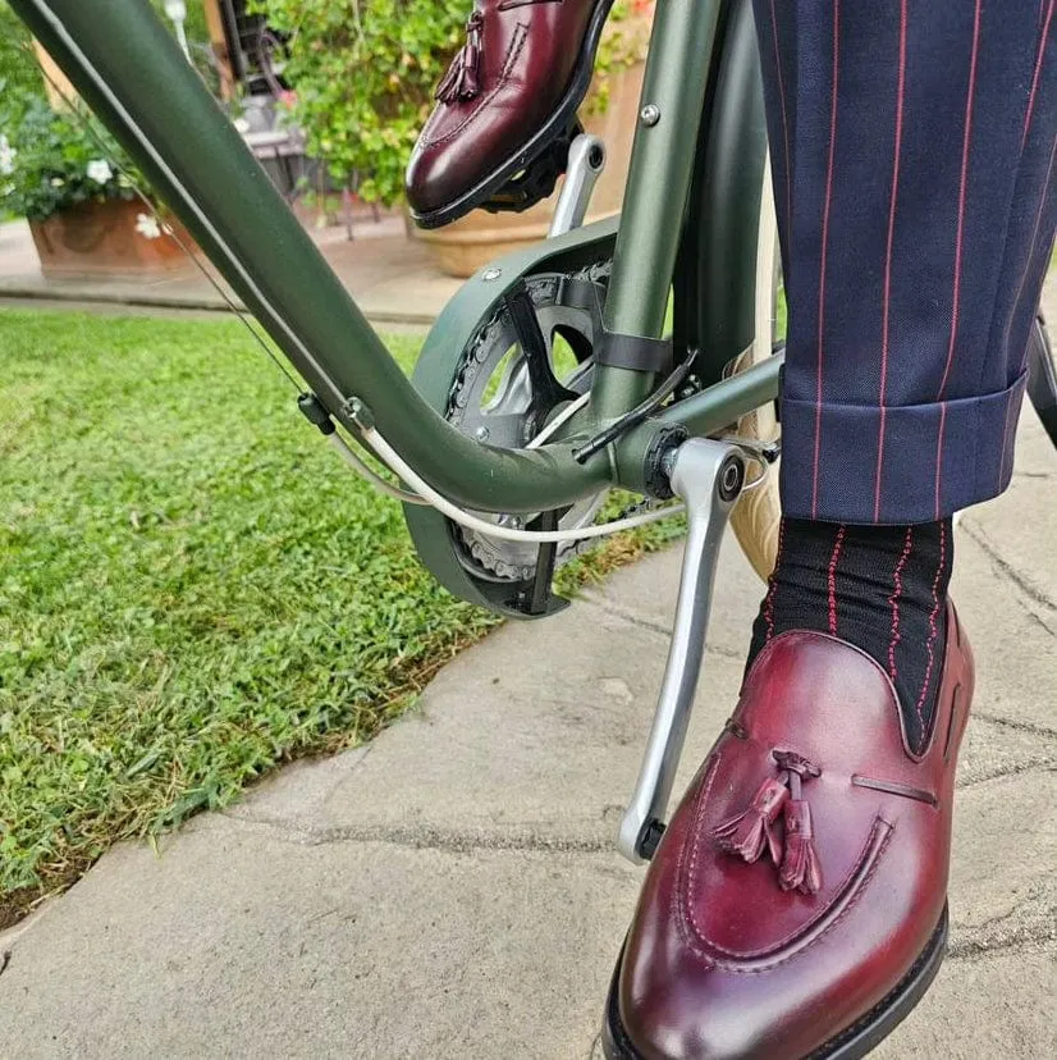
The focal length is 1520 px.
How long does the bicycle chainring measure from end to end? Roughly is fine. 15cm
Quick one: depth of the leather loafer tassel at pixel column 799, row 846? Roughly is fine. 52cm
